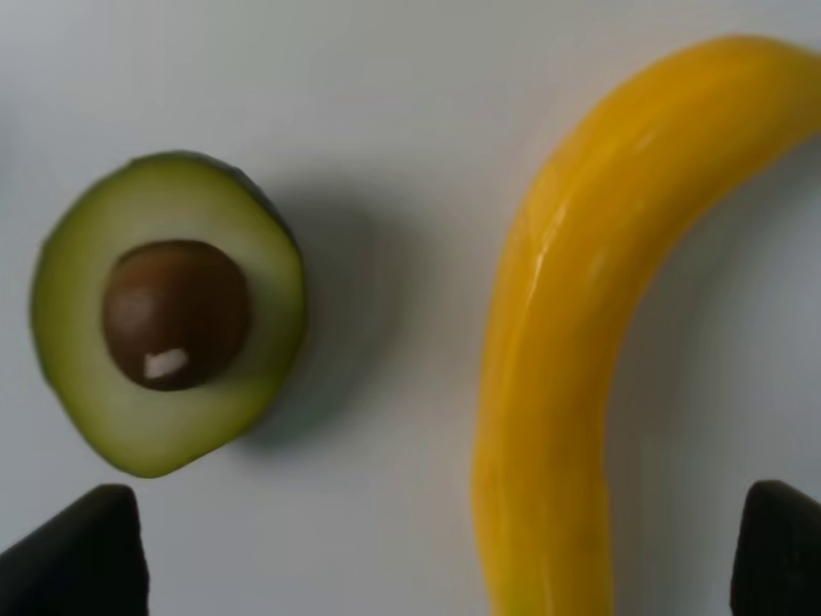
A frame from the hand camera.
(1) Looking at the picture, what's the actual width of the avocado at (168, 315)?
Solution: The real width of the avocado at (168, 315) is roughly 75 millimetres.
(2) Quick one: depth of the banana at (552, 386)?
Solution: From the look of it, the banana at (552, 386) is 206 millimetres from the camera.
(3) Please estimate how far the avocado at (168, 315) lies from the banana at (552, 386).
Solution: The distance from the avocado at (168, 315) to the banana at (552, 386) is 99 millimetres.
